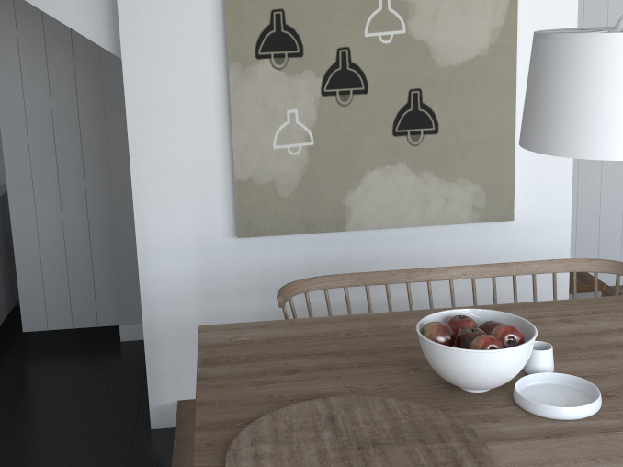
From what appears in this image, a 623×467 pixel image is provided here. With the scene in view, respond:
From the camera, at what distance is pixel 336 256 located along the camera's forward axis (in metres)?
3.85

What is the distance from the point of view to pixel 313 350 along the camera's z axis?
2510 millimetres

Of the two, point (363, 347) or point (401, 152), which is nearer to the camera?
point (363, 347)

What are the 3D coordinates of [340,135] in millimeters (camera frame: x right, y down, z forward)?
(129, -442, 3653)

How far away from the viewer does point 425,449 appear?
1.87 metres

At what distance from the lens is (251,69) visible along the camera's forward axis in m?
3.53

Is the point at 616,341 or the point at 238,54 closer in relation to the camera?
the point at 616,341

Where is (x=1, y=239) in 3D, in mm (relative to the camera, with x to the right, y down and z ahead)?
(-2009, 39, 5199)

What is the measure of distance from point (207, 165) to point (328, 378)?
1624 millimetres

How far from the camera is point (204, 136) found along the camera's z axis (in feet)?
11.9

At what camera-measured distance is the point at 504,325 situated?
7.04 ft

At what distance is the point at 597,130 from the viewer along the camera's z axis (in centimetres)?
189

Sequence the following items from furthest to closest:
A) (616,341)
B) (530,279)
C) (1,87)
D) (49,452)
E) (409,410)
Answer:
(1,87) → (530,279) → (49,452) → (616,341) → (409,410)

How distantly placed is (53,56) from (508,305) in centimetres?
308

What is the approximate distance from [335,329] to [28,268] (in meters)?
2.86

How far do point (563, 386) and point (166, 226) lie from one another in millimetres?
2061

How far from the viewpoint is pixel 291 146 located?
3638 mm

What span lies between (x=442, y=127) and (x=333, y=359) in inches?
63.7

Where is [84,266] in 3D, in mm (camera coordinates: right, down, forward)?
(-1391, 199, 4933)

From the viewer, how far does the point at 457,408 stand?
211 centimetres

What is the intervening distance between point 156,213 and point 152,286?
0.35 m

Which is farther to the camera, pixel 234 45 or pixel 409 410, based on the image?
pixel 234 45

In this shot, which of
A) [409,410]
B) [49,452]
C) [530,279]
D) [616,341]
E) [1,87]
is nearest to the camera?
[409,410]
